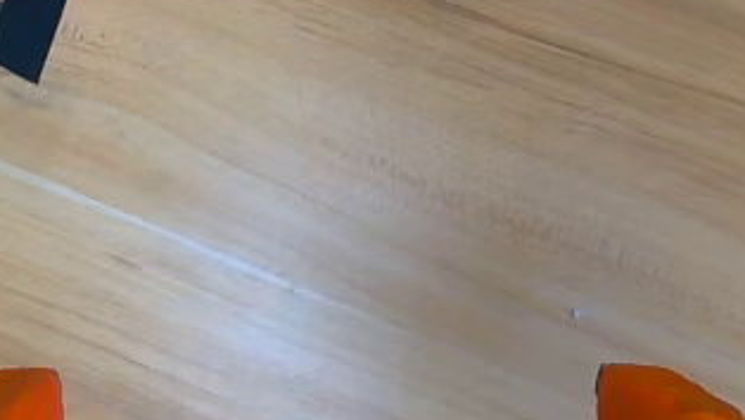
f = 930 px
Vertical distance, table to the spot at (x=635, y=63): 0.000 m
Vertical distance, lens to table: 0.295 m
